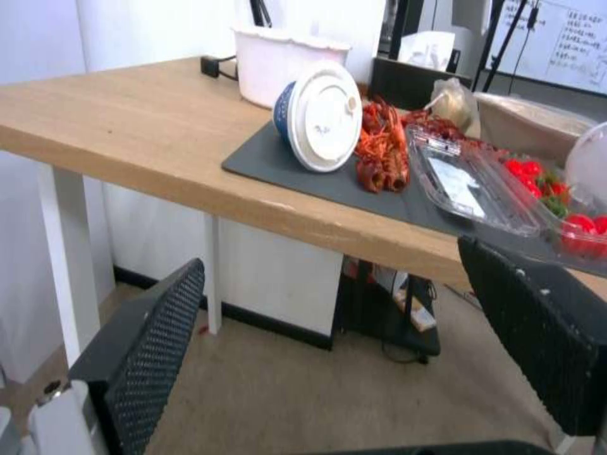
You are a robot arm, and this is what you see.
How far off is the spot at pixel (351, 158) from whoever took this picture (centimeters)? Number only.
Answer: 37.9
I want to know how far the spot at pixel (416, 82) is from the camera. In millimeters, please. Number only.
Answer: 693
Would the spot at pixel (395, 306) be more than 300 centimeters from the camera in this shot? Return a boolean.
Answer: False
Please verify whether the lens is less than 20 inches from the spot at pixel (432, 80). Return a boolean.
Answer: False
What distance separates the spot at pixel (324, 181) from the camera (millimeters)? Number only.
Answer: 320
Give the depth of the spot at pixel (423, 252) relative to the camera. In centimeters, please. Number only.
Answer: 25.5
